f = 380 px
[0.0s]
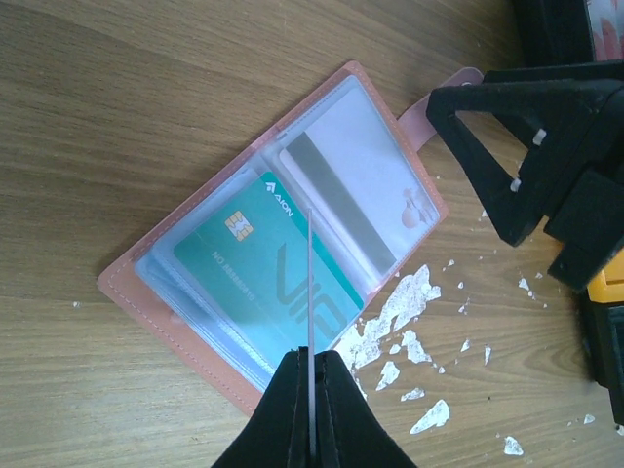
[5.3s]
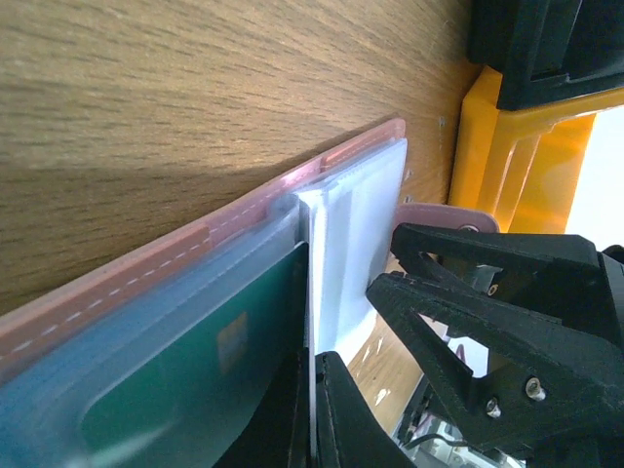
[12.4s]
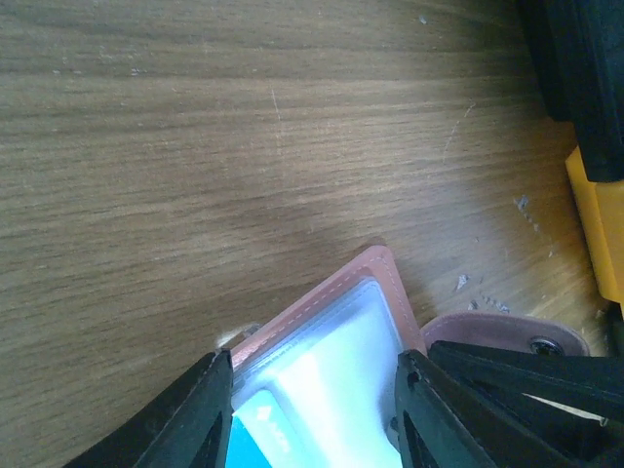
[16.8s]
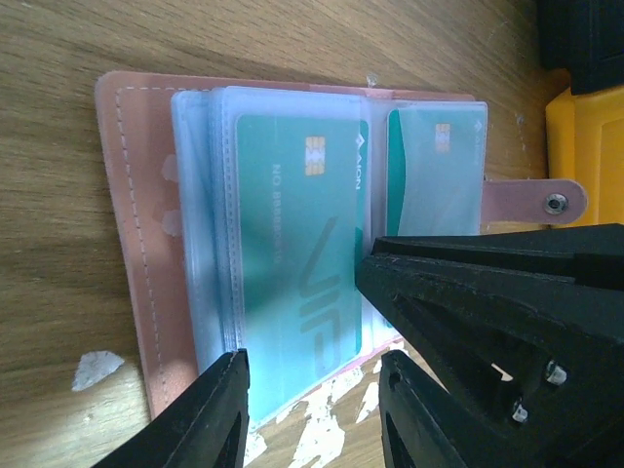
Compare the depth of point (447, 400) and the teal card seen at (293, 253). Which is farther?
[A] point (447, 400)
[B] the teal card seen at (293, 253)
[B]

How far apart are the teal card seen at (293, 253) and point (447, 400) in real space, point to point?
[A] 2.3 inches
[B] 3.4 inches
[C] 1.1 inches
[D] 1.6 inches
[A]

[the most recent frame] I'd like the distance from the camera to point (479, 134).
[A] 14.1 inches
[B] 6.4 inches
[B]

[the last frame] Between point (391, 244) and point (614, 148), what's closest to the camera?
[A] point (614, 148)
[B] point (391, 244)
[B]

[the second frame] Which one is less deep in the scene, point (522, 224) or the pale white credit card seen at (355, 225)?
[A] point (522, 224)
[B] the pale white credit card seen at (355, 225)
[B]

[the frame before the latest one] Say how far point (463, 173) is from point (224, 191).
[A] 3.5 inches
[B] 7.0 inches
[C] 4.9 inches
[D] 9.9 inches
[A]

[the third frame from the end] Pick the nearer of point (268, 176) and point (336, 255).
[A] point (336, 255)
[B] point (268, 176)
[B]

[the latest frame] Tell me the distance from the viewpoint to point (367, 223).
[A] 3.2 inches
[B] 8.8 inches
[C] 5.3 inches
[C]

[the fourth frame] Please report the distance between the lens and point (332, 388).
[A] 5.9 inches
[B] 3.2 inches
[A]

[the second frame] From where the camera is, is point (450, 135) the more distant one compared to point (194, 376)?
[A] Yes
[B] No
[A]

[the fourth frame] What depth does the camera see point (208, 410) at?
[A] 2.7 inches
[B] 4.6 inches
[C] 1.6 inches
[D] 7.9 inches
[A]

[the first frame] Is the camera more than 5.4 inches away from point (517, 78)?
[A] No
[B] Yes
[B]

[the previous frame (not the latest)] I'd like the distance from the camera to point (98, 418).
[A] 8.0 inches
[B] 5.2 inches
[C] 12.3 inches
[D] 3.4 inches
[D]

